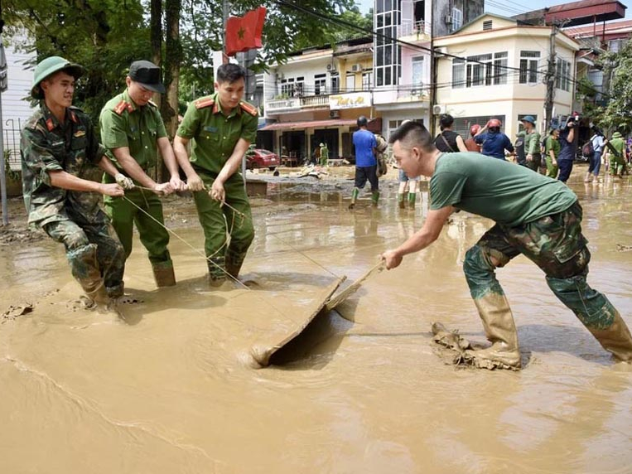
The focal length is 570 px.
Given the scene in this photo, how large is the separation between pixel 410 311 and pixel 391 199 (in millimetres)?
8478

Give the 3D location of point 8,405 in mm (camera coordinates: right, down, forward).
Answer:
(-1430, 784, 2655)

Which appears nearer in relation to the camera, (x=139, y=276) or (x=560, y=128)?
(x=139, y=276)

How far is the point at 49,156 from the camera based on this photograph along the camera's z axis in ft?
12.2

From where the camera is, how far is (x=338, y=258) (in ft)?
20.3

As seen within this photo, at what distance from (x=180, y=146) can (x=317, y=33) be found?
10.7 meters

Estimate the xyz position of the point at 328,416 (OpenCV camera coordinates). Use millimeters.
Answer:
(55, 799, 2555)

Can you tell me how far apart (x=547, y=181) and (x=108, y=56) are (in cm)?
1150

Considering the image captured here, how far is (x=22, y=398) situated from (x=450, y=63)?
105 ft

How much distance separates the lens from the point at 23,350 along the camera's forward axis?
127 inches

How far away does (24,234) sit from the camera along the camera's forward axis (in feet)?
24.8

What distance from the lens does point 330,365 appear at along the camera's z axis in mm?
3177

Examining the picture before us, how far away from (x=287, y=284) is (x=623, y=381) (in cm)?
271

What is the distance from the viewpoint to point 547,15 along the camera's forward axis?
1451 inches

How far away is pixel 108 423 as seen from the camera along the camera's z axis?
8.12 feet

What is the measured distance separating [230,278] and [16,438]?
8.30 feet

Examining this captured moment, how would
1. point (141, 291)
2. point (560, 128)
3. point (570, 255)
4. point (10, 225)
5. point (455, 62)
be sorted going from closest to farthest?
point (570, 255)
point (141, 291)
point (10, 225)
point (560, 128)
point (455, 62)

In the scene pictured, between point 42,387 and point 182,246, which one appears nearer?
point 42,387

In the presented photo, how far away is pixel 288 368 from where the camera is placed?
3.14 meters

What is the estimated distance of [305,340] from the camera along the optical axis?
3.53m

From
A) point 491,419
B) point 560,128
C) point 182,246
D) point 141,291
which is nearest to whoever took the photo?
point 491,419

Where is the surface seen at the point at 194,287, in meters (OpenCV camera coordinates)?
(-1.00, 0.42, 4.71)
